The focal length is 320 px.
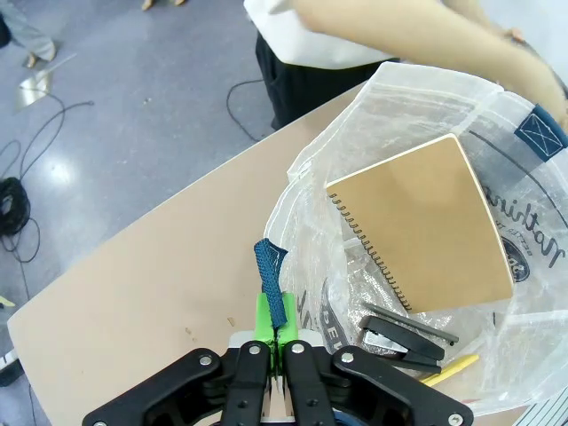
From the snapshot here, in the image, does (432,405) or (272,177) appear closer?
(432,405)

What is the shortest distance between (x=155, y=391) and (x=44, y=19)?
3.51m

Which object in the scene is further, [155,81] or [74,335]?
[155,81]

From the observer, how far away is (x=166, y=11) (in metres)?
1.84

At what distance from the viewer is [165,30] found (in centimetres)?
177.6

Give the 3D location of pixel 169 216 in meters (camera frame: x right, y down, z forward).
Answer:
(-0.148, -0.004, 0.424)

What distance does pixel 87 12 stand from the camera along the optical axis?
1.96 meters

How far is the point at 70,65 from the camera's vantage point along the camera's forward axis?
1.78m

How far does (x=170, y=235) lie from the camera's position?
41.8 centimetres

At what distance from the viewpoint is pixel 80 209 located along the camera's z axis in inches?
57.57

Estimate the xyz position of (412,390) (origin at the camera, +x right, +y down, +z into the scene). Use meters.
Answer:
(0.038, 0.048, 0.076)

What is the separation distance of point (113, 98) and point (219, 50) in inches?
27.19

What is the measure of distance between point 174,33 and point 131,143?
835mm

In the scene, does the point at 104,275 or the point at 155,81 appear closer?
the point at 104,275

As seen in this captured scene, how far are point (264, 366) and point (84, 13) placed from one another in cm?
305.4

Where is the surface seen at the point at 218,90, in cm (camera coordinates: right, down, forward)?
(-30.9, -67.9, 158.7)

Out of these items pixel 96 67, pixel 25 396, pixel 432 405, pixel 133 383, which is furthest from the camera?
pixel 96 67

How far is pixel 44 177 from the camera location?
154.3cm

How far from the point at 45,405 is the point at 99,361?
16.1cm

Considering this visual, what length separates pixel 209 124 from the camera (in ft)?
5.03

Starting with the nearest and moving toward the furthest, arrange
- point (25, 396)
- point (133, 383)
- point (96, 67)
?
point (133, 383), point (25, 396), point (96, 67)

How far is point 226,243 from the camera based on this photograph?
1.347ft

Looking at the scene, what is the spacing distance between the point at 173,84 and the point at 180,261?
1.53m
